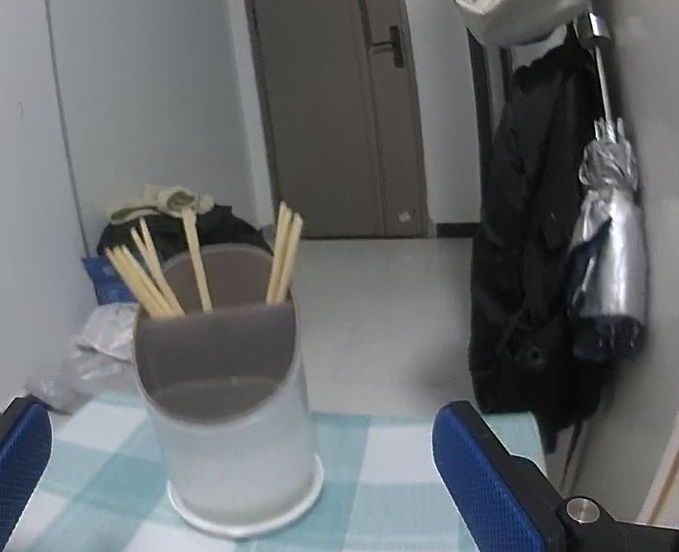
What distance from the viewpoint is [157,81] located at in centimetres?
172.1

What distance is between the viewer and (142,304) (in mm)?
312

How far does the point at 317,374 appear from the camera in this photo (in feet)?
4.417

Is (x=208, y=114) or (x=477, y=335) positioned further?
(x=208, y=114)

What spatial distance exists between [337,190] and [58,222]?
5.330 feet

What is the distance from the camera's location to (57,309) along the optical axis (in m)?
1.244

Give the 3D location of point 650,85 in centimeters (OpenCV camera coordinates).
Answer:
(29.1, -16.4, 36.2)

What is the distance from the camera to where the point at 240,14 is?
2.351m

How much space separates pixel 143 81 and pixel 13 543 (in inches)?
67.77

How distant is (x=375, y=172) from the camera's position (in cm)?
255.2

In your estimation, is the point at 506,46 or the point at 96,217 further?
the point at 96,217

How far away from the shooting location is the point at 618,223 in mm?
408

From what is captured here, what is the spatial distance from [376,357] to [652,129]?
44.01 inches

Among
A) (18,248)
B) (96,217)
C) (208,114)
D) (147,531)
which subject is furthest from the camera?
(208,114)

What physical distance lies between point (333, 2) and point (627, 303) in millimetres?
2366

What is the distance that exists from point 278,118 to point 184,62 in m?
0.732

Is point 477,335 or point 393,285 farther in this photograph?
point 393,285

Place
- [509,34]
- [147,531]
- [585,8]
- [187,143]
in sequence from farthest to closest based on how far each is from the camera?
[187,143]
[509,34]
[585,8]
[147,531]

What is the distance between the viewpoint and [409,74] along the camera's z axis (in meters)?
2.323

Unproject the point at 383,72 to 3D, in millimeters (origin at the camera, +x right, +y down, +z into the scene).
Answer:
(252, -1013, 2352)

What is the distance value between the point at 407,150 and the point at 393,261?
611 mm

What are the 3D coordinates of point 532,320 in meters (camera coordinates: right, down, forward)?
(0.206, 0.047, 0.499)

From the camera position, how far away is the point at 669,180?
355 mm
